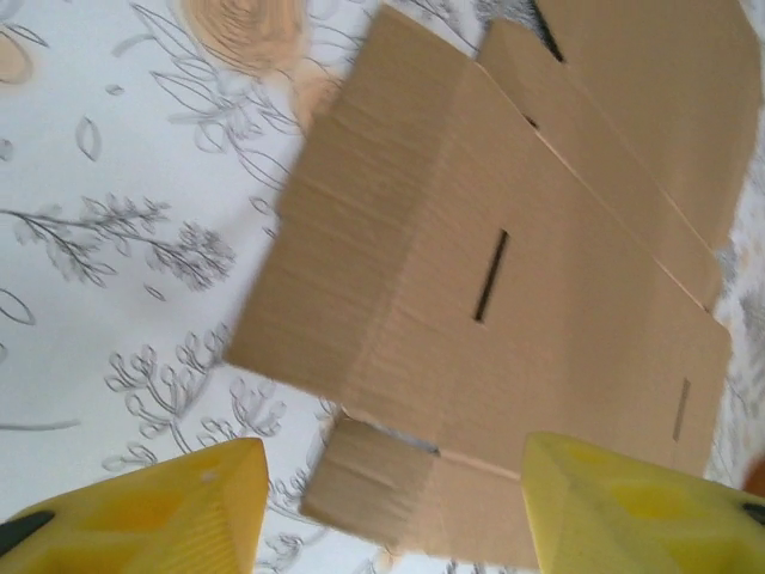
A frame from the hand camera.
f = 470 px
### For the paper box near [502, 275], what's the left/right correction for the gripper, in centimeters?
right: 4.5

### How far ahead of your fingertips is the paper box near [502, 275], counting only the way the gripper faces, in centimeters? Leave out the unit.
10.4

